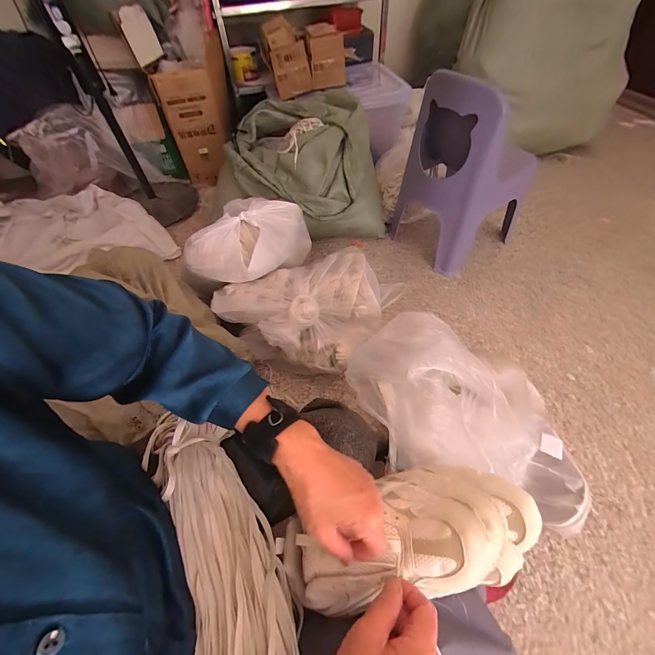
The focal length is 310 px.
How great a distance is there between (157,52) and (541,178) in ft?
6.118

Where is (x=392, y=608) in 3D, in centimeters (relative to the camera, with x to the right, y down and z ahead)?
(5.7, 24.6, 27.2)

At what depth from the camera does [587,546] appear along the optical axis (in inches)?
27.03

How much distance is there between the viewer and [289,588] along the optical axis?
13.78 inches

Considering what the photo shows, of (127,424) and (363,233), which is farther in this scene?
(363,233)

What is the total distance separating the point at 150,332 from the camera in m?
0.293

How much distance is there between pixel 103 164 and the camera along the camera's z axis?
4.964 feet

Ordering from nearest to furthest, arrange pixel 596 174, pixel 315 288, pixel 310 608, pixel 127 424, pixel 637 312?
pixel 310 608 < pixel 127 424 < pixel 315 288 < pixel 637 312 < pixel 596 174

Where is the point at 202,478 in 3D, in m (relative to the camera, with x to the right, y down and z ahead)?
(-0.144, 0.175, 0.358)

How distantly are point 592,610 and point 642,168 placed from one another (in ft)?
5.880

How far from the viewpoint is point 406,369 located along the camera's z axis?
0.560m

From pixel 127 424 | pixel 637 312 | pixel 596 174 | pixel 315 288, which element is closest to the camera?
pixel 127 424

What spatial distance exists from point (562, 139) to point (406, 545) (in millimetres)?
1810

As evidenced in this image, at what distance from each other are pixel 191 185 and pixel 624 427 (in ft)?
6.466

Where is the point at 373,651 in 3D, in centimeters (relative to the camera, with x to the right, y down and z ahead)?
(3.5, 24.7, 23.6)

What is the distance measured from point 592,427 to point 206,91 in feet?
6.409

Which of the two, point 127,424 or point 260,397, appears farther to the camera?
point 127,424

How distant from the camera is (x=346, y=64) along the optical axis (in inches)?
49.38

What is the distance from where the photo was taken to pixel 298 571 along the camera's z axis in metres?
0.356

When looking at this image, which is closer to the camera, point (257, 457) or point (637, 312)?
point (257, 457)

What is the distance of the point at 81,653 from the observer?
0.568 ft

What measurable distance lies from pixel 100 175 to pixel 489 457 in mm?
1977

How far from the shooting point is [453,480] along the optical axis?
39.3 cm
